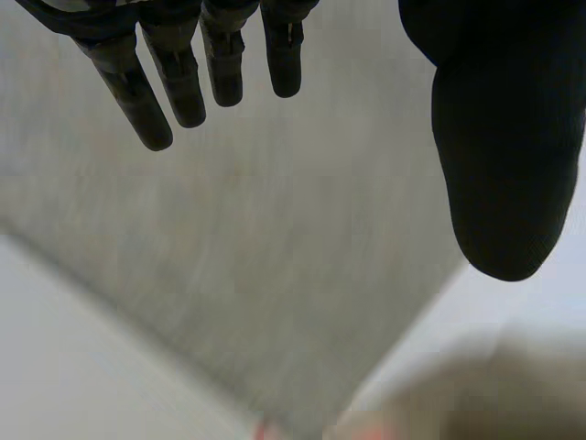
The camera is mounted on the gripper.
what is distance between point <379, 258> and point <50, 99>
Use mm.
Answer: approx. 577 millimeters
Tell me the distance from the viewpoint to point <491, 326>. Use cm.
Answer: approx. 45.1 centimeters
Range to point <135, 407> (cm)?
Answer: approx. 54.1 centimeters
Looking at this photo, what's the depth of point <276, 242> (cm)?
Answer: approx. 59.1 centimeters
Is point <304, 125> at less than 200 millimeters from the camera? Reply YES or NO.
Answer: NO
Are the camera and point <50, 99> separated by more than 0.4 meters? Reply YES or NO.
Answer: YES
